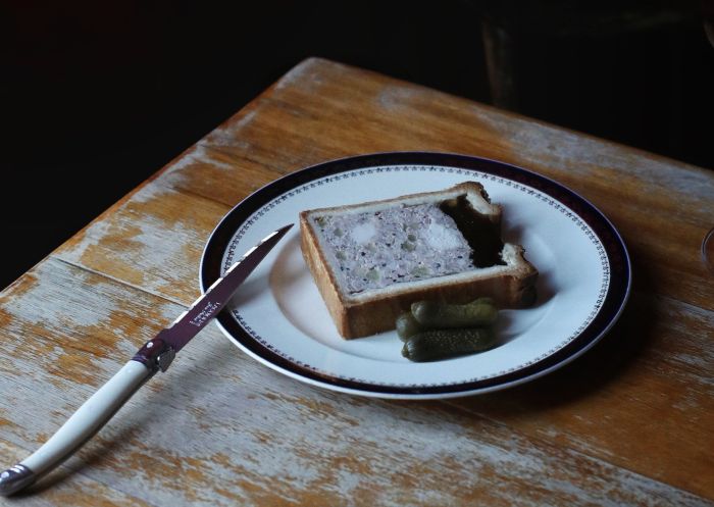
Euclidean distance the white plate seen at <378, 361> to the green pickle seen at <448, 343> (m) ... 0.039
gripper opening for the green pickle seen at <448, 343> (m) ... 0.015
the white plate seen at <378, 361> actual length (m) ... 0.252
